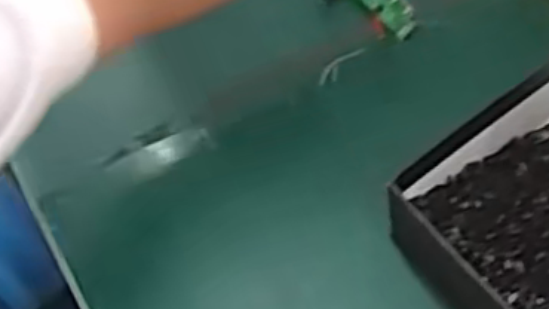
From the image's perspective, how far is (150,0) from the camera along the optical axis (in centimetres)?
40.7

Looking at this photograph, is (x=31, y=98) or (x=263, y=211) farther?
(x=263, y=211)

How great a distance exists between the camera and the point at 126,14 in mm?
409

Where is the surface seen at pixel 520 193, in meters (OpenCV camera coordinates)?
(0.118, 0.019, 0.442)

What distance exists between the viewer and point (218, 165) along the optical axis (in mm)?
497

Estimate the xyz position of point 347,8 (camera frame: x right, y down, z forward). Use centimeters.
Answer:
(4.2, -8.3, 53.1)

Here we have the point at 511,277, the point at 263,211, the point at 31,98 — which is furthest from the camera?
the point at 263,211

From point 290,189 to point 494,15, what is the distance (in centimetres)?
14.7

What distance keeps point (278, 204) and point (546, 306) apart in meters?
0.15

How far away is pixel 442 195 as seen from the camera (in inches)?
17.38

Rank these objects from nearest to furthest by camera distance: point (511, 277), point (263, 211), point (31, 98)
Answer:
point (31, 98) → point (511, 277) → point (263, 211)

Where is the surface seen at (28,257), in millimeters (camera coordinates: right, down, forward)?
(-305, 128, 1257)

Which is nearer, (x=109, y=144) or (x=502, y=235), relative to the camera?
(x=502, y=235)

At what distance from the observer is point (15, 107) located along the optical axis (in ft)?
1.17

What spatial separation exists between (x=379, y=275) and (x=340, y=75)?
0.386ft

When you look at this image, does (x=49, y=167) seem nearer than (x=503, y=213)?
No

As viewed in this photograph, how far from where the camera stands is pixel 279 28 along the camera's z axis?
53.0 cm

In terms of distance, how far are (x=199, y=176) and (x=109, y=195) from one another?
0.04 meters

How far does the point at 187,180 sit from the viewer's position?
49.3 centimetres

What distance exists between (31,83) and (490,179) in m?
0.21

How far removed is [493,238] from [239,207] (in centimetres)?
13.2

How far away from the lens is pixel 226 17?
0.53m

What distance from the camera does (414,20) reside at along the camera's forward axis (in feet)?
1.70
